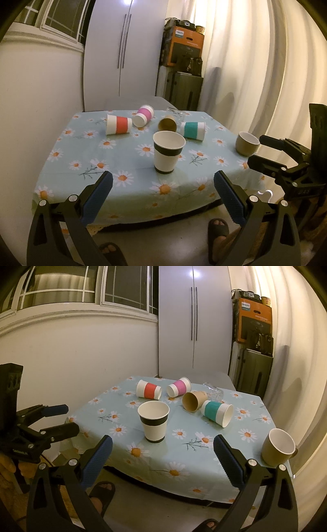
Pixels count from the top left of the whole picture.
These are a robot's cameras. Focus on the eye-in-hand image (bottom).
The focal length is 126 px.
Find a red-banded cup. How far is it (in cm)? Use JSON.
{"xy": [149, 390], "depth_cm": 48.4}
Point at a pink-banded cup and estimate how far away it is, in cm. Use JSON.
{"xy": [178, 387], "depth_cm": 50.3}
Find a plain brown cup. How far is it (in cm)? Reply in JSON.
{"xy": [194, 401], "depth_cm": 42.4}
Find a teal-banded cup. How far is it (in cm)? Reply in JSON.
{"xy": [217, 412], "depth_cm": 34.1}
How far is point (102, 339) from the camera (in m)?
0.800
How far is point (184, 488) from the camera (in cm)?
26.8
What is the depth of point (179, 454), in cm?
27.7
